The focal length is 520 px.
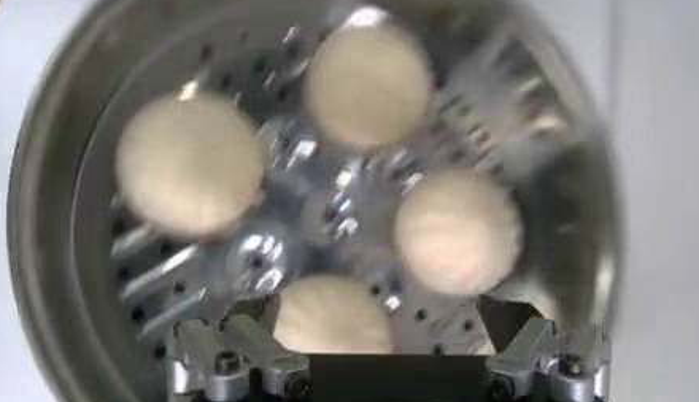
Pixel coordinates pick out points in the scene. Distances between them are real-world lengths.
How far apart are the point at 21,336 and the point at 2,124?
6.57 inches

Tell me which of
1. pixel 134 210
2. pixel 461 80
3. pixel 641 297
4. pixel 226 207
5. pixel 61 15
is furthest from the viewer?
pixel 641 297

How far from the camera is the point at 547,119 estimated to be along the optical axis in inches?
11.40

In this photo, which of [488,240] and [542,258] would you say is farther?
[542,258]

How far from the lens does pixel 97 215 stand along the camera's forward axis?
27.9 cm

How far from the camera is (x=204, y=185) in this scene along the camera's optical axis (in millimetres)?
259

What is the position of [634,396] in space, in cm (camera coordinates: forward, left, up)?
(46.3, -25.4, -17.4)

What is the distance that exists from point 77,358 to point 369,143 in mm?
185

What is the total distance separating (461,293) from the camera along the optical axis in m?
0.295

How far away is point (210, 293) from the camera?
0.948ft

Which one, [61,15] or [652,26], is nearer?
[61,15]

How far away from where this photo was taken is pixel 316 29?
1.099 ft

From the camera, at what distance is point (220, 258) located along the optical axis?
0.293 m

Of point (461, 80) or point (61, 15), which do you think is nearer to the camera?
point (461, 80)

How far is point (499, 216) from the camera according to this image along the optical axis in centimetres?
28.4

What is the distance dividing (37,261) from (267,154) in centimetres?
13.3

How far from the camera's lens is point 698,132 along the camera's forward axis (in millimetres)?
529

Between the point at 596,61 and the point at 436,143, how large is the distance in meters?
0.338

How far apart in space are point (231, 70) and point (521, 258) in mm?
211

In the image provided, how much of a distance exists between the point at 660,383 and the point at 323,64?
416 mm

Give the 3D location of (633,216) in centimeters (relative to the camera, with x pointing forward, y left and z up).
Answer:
(49.6, -27.3, -1.5)

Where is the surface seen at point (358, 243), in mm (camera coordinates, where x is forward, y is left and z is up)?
(312, -5, -25)

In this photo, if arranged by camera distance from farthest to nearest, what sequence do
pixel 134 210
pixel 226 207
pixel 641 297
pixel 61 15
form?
pixel 641 297 > pixel 61 15 > pixel 134 210 > pixel 226 207
